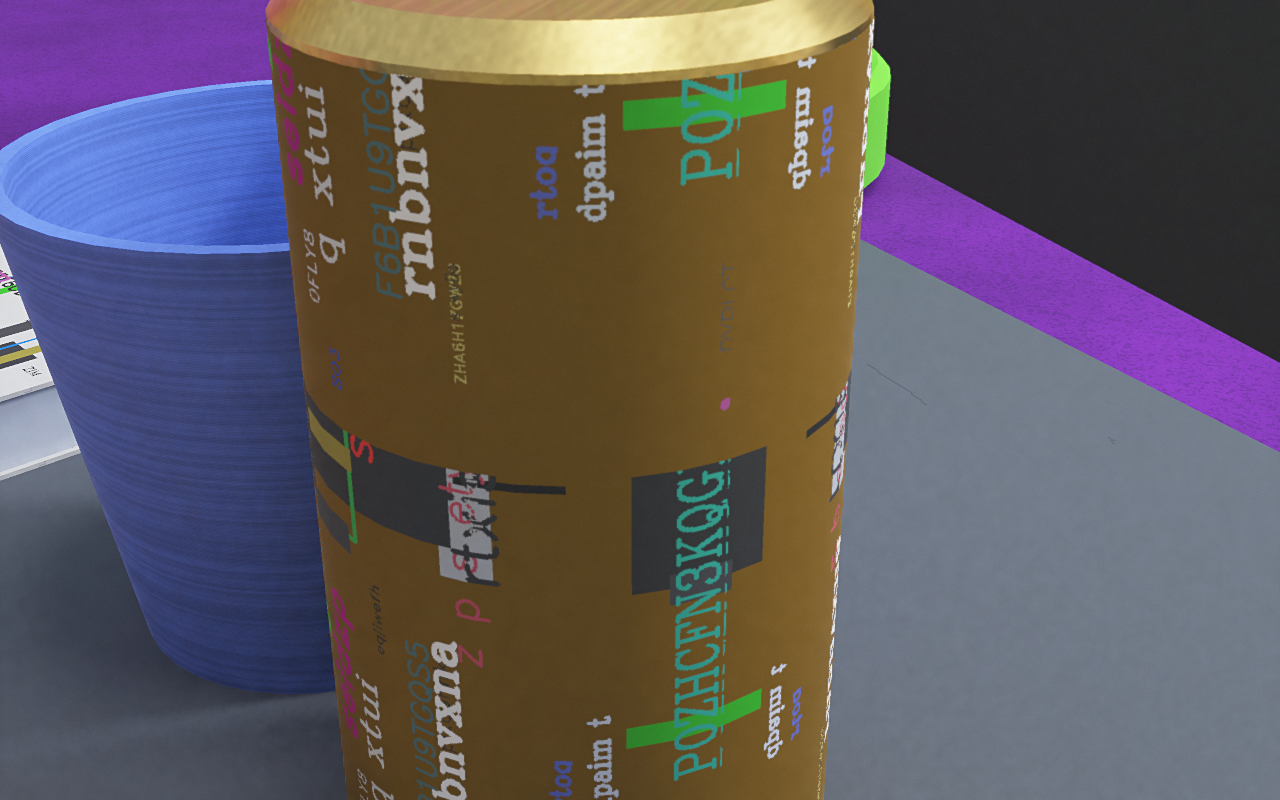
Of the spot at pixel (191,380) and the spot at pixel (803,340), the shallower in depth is the spot at pixel (803,340).
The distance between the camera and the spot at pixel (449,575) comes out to 17.2 centimetres.
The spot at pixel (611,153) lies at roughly 14.8 centimetres from the camera.
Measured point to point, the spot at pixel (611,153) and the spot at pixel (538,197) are 0.8 centimetres apart.
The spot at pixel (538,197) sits 15.0 centimetres from the camera.
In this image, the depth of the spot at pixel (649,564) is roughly 16.9 centimetres.
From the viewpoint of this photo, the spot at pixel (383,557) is 17.6 centimetres away.
